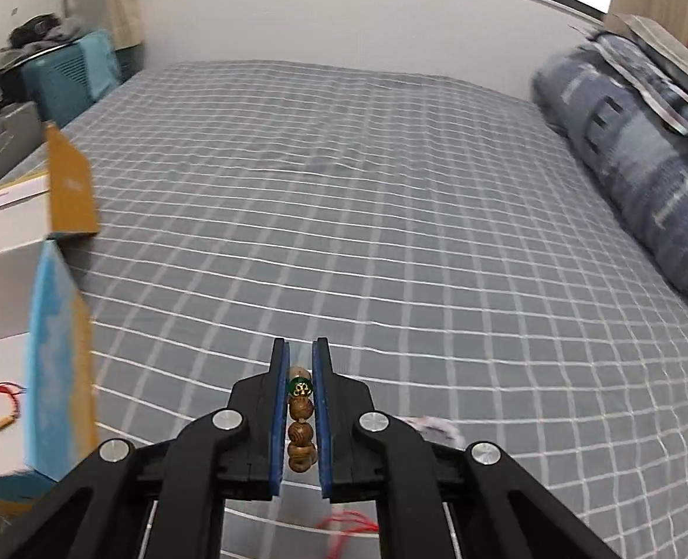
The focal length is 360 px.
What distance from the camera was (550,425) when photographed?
31.0cm

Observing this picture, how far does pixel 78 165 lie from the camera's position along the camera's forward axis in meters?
0.37

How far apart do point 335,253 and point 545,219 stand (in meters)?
0.43

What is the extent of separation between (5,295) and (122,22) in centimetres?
112.1

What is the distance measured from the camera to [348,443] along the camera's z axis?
0.238ft

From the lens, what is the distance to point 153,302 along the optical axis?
375 mm

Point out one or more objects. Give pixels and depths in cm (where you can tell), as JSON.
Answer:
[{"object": "rolled blue quilt", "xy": [647, 172]}, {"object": "grey checked bed", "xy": [353, 207], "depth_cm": 56.4}, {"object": "brown wooden bead bracelet", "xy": [300, 428]}]

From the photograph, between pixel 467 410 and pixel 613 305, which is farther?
pixel 613 305

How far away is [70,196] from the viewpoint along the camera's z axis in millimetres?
336

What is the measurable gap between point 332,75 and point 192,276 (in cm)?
86.6

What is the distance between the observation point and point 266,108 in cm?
85.0

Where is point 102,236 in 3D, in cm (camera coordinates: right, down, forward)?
(-35.9, -6.2, 45.1)

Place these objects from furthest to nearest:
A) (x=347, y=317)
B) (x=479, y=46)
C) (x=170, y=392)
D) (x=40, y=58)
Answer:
(x=479, y=46)
(x=40, y=58)
(x=347, y=317)
(x=170, y=392)

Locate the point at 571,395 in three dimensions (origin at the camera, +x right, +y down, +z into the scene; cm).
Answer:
(25.9, 13.1, 33.4)

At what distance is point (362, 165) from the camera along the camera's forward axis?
0.68 m

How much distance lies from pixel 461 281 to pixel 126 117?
36.53 inches

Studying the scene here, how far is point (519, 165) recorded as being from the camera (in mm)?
763

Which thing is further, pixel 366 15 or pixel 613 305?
pixel 366 15
